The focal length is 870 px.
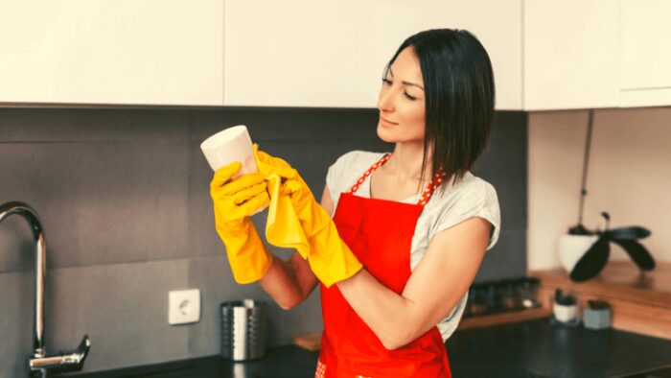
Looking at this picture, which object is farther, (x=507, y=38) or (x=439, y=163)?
(x=507, y=38)

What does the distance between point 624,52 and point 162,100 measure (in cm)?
107

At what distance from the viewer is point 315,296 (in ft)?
7.41

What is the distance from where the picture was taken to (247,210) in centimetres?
134

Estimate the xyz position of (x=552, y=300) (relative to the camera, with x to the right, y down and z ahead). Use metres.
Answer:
(0.64, 0.33, 2.56)

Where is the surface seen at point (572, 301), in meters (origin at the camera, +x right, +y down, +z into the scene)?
(0.66, 0.31, 2.43)

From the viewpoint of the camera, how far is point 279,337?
220 cm

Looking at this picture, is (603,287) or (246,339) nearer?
(246,339)

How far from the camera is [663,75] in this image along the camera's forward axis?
192cm

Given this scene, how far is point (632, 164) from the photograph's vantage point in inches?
103

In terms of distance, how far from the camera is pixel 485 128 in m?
1.55

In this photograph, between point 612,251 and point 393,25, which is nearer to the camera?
point 393,25

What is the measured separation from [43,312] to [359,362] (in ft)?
2.23

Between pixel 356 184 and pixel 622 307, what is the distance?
1045 mm

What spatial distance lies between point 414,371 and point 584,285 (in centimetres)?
104

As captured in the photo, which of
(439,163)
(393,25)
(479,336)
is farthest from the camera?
(479,336)

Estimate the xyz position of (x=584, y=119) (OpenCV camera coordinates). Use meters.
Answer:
(0.76, -0.21, 2.67)

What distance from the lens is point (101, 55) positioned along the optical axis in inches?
61.9

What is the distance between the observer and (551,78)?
84.7 inches

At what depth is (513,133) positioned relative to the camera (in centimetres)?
259

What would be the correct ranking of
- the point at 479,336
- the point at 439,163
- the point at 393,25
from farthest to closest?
the point at 479,336
the point at 393,25
the point at 439,163

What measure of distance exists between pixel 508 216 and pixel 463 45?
1.16 m

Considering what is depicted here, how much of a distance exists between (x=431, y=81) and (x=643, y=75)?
703 millimetres
